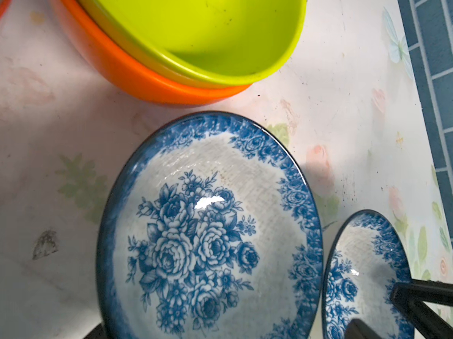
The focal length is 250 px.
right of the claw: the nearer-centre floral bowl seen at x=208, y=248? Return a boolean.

False

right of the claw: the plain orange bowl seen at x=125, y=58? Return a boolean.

False

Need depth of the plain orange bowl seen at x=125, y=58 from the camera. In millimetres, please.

Approx. 92 millimetres.

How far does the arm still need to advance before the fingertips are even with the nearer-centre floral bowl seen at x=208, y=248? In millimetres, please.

Approx. 47 millimetres.

